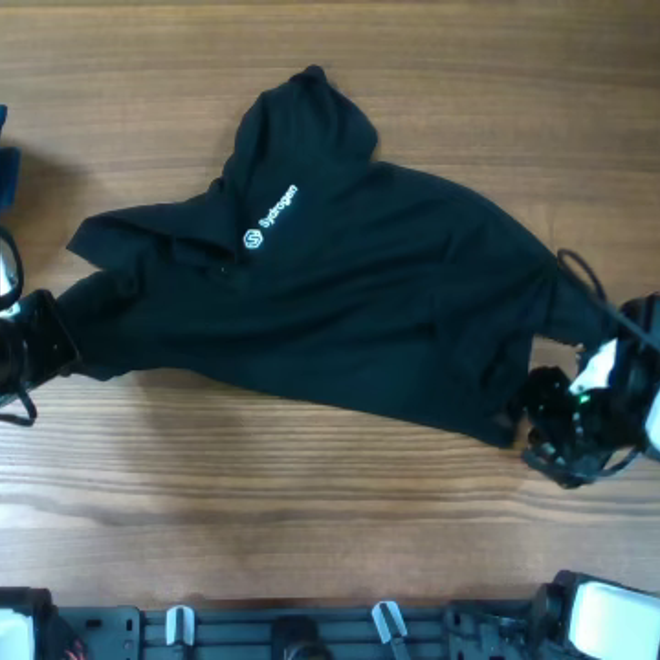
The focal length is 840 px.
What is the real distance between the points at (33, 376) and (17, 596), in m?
0.18
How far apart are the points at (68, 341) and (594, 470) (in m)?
0.50
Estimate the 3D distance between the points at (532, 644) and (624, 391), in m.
0.25
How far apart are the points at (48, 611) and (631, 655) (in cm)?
45.4
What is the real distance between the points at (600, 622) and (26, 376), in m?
0.48
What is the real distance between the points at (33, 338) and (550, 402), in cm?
47.7
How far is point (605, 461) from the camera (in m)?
0.81
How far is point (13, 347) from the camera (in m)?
0.63
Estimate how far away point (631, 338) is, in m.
0.74
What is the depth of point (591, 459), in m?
0.80
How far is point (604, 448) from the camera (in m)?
0.75
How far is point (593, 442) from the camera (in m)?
0.75
